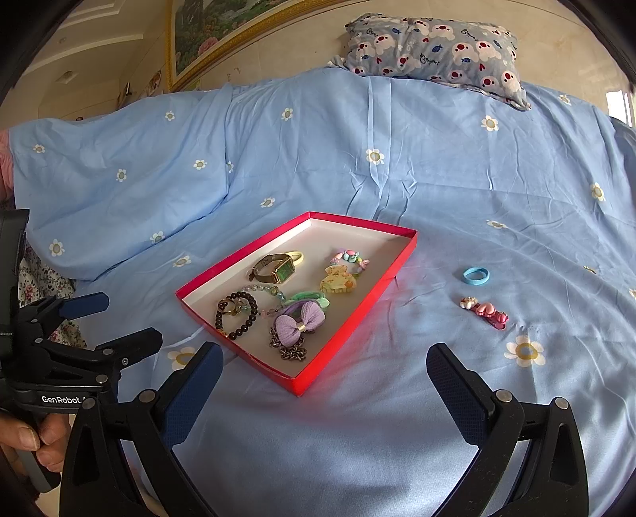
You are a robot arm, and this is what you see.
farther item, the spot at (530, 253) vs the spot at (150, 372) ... the spot at (530, 253)
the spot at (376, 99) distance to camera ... 51.7 centimeters
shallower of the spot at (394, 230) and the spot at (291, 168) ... the spot at (394, 230)
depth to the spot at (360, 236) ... 39.8 centimeters
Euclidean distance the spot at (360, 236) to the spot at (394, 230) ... 5.9 centimeters
